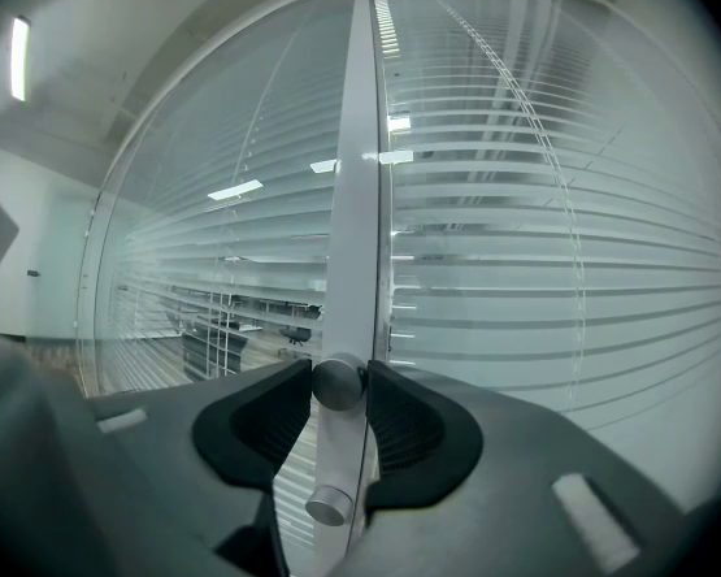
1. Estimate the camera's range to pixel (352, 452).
0.112m
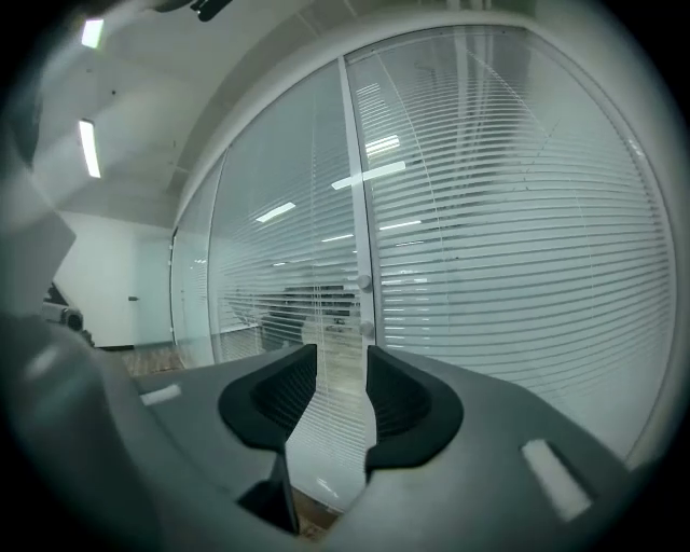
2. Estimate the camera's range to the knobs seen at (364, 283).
0.358m
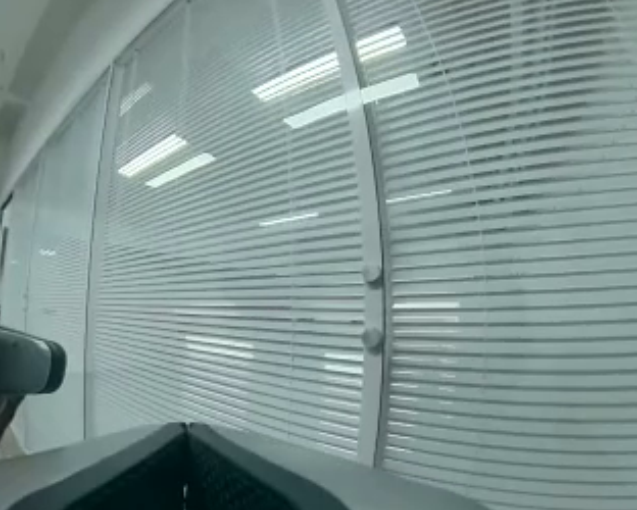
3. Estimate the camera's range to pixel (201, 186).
0.743m
